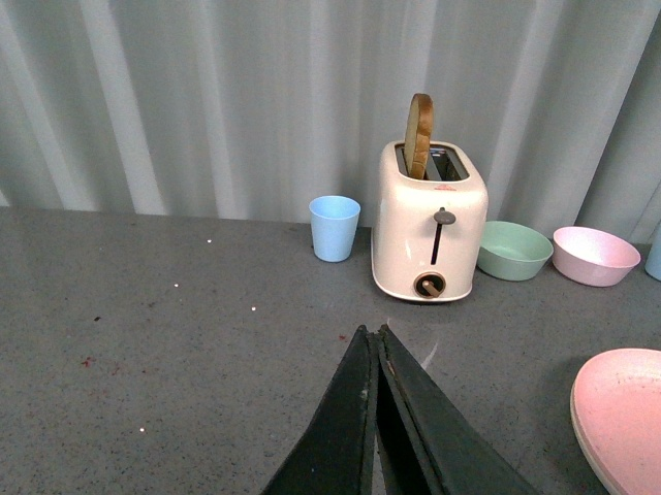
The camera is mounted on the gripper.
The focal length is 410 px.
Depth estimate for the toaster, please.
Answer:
48.7 cm.
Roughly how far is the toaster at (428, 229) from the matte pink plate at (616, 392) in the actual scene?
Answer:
25.7 cm.
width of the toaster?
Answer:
13.1 cm.
